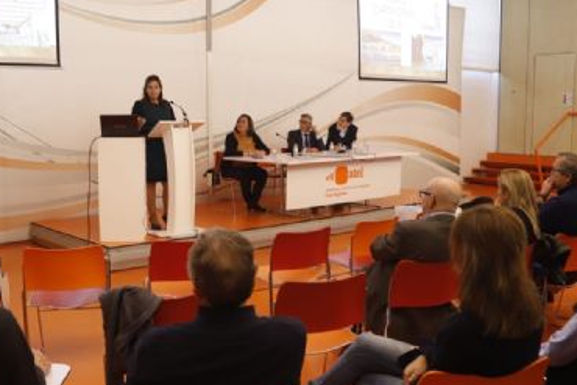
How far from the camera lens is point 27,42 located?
7.10m

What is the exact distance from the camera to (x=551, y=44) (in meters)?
13.1

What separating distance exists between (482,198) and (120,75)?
5.28 metres

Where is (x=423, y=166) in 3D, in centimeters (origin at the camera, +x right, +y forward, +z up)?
(225, 1176, 44)

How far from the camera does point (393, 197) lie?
9829 mm

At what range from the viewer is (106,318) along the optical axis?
8.37 feet

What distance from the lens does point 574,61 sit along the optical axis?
42.0 feet

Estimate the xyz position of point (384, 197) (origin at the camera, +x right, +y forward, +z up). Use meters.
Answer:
(1.21, 8.92, -0.06)

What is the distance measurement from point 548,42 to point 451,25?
2.41 meters

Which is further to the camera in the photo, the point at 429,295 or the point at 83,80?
the point at 83,80

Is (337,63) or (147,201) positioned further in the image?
(337,63)

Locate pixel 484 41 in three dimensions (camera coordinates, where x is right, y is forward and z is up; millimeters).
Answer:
(3727, 13543, 2887)

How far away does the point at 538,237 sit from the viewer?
411 cm

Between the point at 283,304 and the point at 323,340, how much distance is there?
28cm

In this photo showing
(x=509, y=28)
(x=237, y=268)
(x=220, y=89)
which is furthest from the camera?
(x=509, y=28)

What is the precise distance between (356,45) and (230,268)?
28.9 ft

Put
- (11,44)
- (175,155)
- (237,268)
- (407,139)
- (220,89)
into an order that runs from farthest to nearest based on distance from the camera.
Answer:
(407,139), (220,89), (11,44), (175,155), (237,268)

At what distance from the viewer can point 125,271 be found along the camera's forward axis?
5971 mm

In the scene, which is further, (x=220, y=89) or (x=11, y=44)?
(x=220, y=89)

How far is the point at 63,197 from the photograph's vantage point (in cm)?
766

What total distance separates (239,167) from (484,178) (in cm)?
645

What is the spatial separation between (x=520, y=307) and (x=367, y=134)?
8.80m

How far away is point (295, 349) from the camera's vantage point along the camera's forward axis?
1.99 meters
